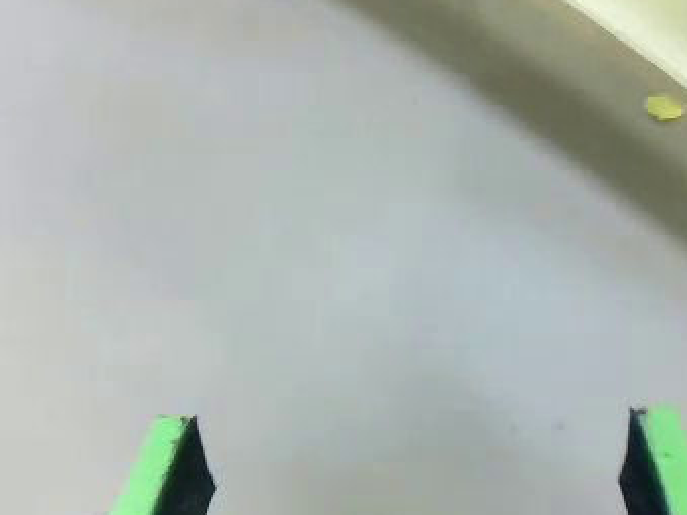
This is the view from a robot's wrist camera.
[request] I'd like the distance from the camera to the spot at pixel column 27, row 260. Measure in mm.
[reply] around 399 mm
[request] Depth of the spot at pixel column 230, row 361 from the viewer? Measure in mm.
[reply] around 385 mm
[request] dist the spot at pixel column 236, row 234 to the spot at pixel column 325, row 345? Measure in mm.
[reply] around 77 mm
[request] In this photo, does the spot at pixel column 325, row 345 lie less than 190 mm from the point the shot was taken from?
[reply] no
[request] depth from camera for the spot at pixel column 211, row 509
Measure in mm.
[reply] around 375 mm
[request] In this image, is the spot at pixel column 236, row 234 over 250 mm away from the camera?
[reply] yes
